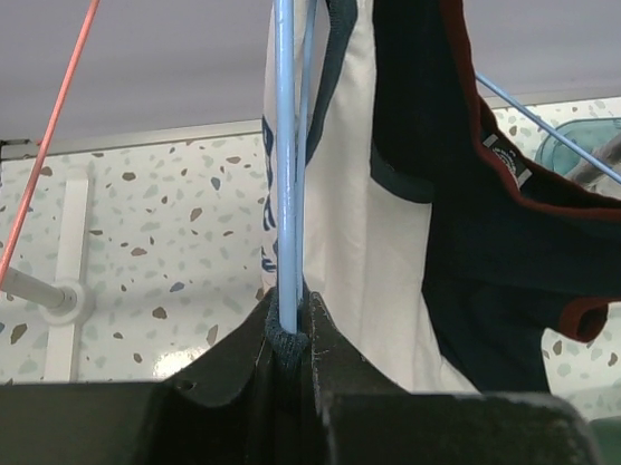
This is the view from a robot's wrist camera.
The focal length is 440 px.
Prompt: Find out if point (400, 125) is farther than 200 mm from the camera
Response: yes

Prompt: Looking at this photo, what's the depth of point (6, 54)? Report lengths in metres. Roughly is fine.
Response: ~0.50 m

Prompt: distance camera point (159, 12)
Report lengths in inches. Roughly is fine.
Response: ~19 in

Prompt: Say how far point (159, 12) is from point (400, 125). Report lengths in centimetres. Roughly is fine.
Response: ~32 cm

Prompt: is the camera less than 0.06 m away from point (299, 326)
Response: no

